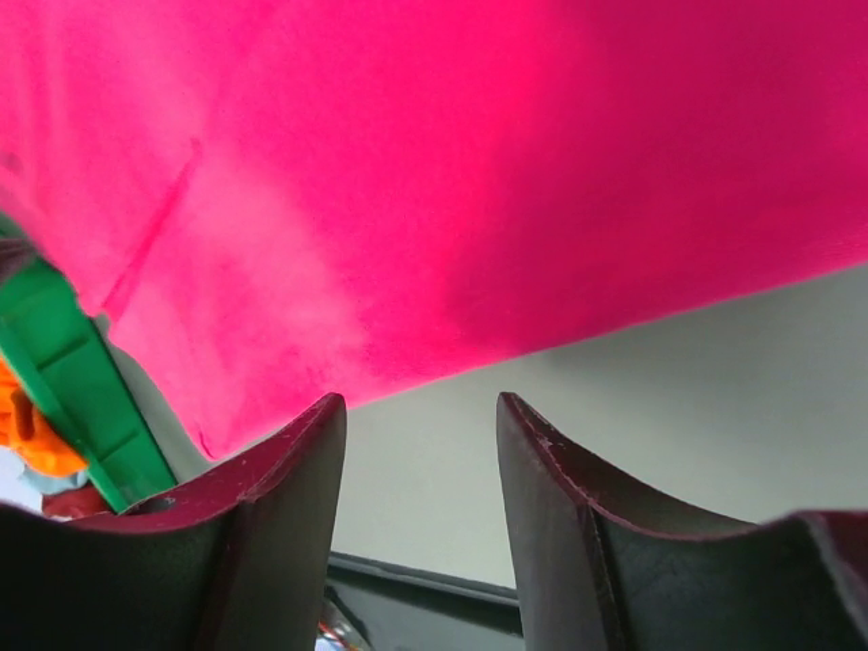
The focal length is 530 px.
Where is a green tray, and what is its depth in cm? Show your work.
Pixel: (52, 346)
Endpoints: (42, 412), (114, 366)
Span in pixels = √((114 − 42)² + (412 − 366)²) = 85 px
Physical span ≈ 6.3 cm
Distance = focal length × physical span / span in pixels = 530 × 6.3 / 85 = 39.3 cm
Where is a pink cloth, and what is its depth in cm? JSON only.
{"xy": [369, 200], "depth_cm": 15.1}
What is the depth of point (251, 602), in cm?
6.8
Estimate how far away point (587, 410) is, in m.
0.15
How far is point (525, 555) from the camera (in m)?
0.11
